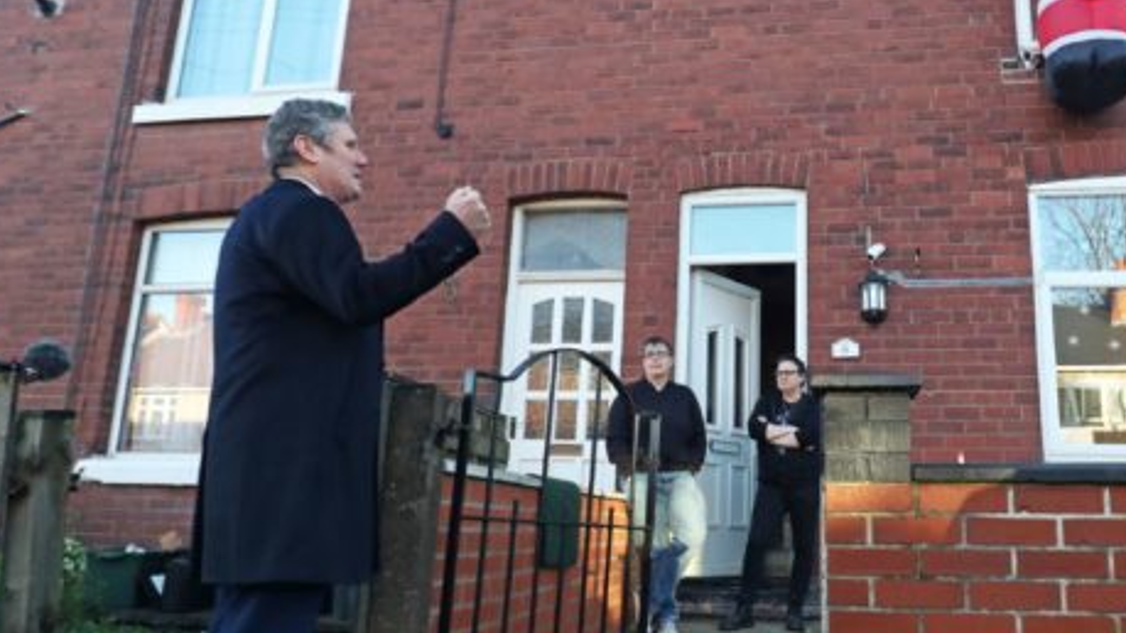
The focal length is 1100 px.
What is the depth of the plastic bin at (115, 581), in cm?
551.0
